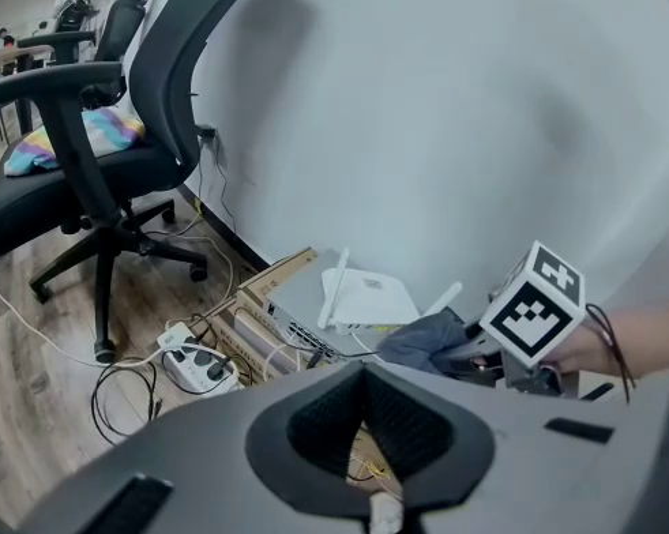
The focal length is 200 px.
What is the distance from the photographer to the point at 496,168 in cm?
27.4

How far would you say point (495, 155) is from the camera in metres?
0.266

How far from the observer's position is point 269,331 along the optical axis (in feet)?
1.220

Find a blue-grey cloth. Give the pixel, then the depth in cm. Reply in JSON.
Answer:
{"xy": [423, 338], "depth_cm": 24.3}

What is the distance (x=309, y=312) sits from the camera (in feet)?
1.067

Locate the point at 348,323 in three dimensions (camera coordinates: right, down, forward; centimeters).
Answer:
(1.9, 8.3, 29.5)

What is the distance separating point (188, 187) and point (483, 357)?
3.935 feet

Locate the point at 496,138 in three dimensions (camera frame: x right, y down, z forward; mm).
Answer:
(274, -225, 251)

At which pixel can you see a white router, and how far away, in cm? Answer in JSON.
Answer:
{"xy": [364, 299], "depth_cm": 33.9}

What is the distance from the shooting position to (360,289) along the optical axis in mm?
353

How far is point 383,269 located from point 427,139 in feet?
1.001

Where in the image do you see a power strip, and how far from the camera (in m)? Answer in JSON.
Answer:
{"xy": [199, 364], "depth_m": 0.390}

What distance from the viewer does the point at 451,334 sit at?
0.234 m

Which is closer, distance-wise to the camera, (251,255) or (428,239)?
(428,239)

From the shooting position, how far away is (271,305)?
1.065 feet

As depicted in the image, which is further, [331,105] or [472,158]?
[331,105]

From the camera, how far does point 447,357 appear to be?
0.214 m

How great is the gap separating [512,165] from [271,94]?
1.918 ft

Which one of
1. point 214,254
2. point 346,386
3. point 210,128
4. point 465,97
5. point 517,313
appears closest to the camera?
point 346,386

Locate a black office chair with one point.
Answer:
[168, 104]

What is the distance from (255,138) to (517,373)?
2.432ft
